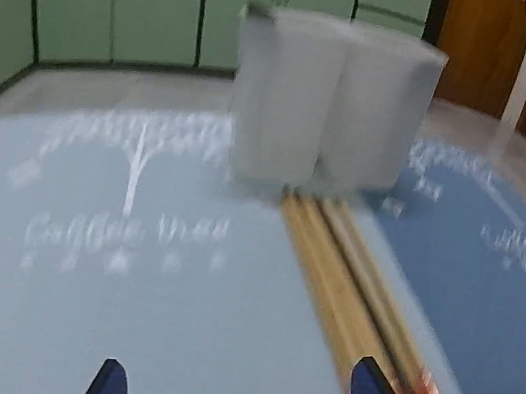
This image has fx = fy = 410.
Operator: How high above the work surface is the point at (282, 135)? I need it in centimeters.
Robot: 4 cm.
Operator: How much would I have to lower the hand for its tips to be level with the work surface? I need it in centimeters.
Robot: 5 cm.
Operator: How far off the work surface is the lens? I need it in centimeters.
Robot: 17 cm.
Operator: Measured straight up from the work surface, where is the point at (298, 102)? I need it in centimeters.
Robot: 7 cm.
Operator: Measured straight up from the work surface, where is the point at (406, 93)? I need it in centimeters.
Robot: 9 cm.
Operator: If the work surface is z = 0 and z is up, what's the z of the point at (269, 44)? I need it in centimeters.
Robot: 11 cm.
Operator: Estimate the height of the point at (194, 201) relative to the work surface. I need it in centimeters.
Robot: 0 cm.
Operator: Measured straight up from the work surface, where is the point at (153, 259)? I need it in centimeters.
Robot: 0 cm.
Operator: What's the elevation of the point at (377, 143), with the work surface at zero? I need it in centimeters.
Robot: 4 cm.
